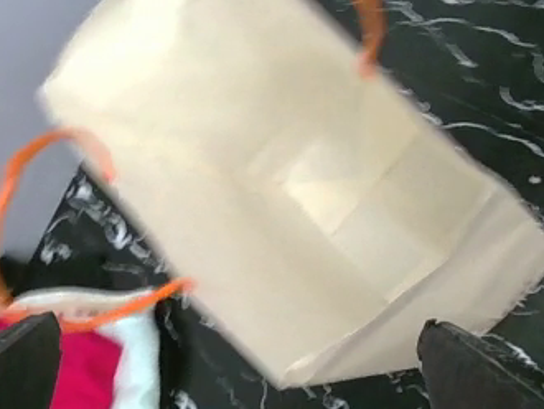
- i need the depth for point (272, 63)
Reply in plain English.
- Depth: 0.277 m.
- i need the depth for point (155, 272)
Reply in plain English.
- Depth: 0.616 m.
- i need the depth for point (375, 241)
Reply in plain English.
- Depth: 0.236 m.
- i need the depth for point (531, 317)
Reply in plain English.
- Depth: 0.455 m.
